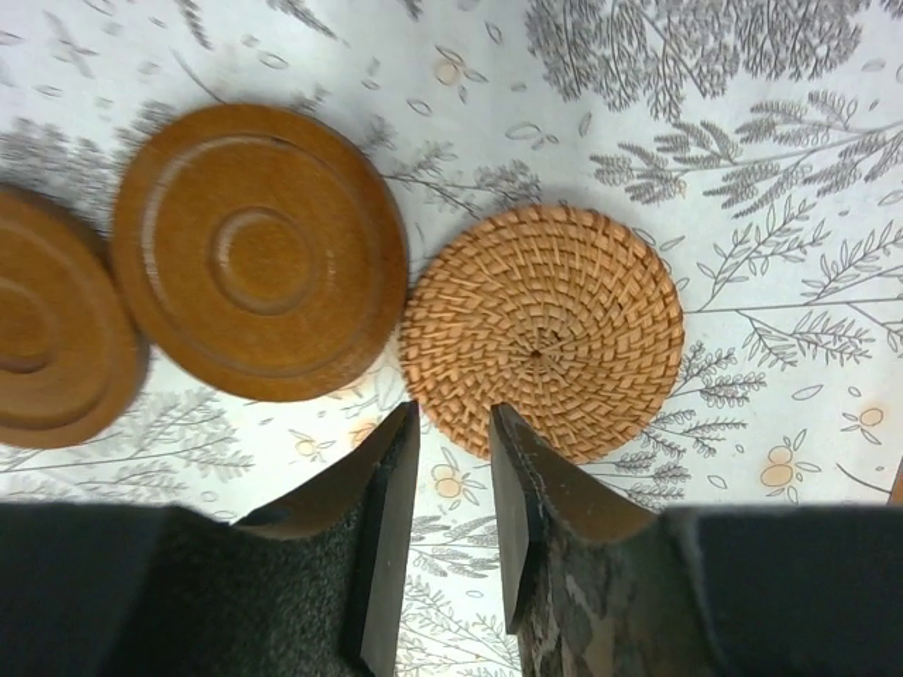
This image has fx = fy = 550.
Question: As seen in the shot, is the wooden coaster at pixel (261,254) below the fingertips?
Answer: No.

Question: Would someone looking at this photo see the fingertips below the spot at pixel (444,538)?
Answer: No.

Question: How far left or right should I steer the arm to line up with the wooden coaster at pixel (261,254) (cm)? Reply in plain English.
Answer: Measured left/right from the fingertips, the wooden coaster at pixel (261,254) sits 7.0 cm to the left.

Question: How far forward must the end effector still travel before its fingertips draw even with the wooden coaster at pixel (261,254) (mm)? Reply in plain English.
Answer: Along the gripper's pointing direction, the wooden coaster at pixel (261,254) lies ahead of the fingertips by 72 mm.

